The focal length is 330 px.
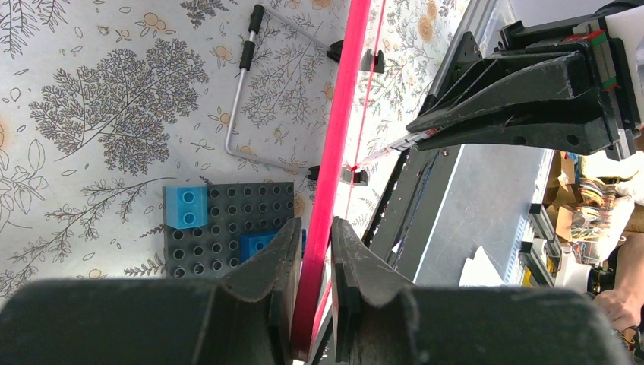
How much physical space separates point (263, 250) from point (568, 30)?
7.93 inches

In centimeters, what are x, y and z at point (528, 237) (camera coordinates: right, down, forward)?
(53.1, 13.4, 84.0)

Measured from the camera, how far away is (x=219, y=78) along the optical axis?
11.73 inches

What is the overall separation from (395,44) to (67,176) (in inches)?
16.40

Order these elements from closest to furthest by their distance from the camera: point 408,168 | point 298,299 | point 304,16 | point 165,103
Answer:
point 298,299 < point 165,103 < point 304,16 < point 408,168

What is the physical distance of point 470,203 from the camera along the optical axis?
0.622 metres

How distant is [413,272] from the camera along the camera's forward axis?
50.4cm

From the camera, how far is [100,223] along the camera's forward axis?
0.242 metres

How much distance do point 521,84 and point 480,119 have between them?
42 mm

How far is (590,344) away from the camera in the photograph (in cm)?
3.0

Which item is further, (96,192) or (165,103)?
(165,103)

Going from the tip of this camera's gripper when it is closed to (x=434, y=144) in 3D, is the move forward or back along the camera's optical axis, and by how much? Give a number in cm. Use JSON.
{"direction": "forward", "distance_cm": 10.3}

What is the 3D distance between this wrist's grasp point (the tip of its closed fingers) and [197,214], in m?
0.143

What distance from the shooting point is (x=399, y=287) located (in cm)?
7.4

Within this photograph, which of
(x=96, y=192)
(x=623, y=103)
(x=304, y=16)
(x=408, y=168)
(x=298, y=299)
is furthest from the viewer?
(x=408, y=168)

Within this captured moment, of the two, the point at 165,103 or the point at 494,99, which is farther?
the point at 165,103

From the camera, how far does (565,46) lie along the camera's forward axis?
0.553ft

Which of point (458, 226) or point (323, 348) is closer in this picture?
point (323, 348)

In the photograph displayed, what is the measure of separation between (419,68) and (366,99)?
140 mm

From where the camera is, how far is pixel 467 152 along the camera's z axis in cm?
60.7

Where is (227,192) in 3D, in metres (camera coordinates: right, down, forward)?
(-0.086, 0.006, 0.292)

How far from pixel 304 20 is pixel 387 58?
146 mm

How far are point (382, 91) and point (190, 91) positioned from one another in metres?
0.262

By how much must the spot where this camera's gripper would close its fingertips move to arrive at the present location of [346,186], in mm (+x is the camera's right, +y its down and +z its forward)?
(31, -18, 255)

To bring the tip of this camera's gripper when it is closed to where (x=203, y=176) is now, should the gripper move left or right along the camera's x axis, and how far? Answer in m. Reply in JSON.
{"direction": "left", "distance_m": 0.105}

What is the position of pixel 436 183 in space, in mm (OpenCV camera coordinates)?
(186, -4, 539)

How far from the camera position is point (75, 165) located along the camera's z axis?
231 mm
